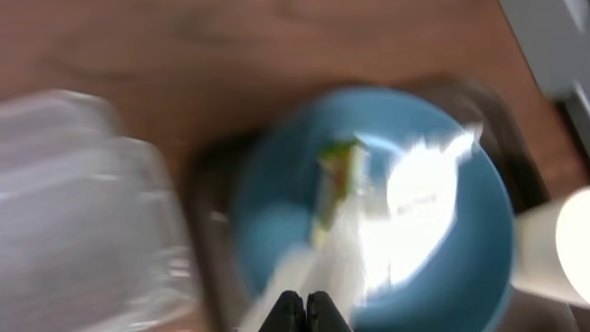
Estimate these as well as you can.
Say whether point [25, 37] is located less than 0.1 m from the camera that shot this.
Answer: no
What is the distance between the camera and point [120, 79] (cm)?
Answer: About 31.0 cm.
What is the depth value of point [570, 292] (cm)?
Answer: 22.4 cm or so.
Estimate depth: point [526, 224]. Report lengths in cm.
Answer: Roughly 26.3 cm.
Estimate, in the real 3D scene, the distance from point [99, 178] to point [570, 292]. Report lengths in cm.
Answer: The distance is about 33.6 cm.
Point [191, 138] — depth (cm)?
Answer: Close to 30.2 cm.
